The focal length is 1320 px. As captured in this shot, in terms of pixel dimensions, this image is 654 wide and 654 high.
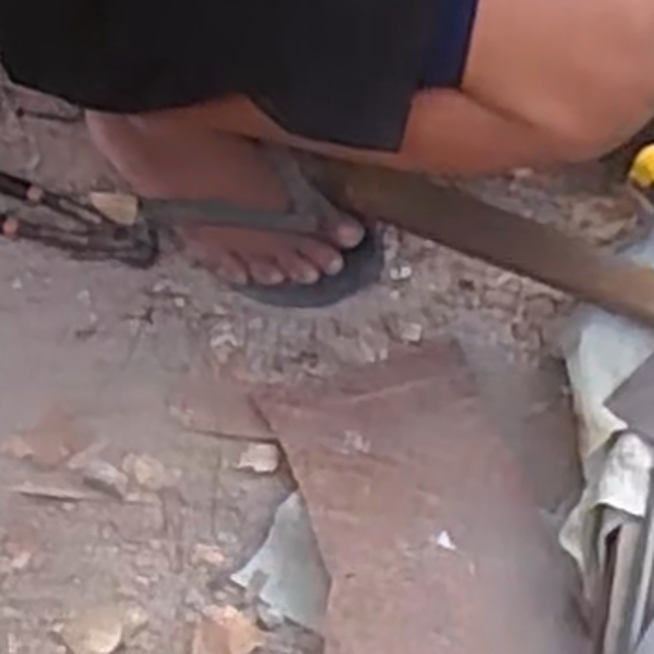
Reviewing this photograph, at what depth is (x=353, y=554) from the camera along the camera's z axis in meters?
0.855

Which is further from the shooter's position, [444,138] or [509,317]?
[509,317]

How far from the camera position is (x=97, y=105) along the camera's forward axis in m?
0.951

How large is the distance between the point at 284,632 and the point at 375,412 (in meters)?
0.168

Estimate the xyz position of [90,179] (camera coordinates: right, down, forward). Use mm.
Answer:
(-181, -113, 1014)

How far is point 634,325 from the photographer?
2.808ft

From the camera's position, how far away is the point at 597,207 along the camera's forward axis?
101.5 cm

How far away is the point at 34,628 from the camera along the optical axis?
85.6 cm

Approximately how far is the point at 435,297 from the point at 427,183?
0.327 ft

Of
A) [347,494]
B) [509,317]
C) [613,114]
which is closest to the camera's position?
[613,114]

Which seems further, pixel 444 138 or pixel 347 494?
pixel 347 494

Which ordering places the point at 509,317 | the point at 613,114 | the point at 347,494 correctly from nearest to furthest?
the point at 613,114
the point at 347,494
the point at 509,317

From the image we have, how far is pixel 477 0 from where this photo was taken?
754 mm

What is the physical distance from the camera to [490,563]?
0.858 m

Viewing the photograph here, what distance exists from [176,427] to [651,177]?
35.7 cm

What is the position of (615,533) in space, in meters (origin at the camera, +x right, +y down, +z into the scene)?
(0.171, 0.123, 0.797)

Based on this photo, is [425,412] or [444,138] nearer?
[444,138]

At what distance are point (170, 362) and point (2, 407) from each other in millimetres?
125

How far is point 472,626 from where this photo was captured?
828 millimetres

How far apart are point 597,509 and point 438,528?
11.6 cm

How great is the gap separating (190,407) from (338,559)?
165 millimetres

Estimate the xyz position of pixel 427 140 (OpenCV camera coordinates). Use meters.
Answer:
(0.059, -0.111, 0.813)

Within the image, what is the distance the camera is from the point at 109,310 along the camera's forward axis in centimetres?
97.2
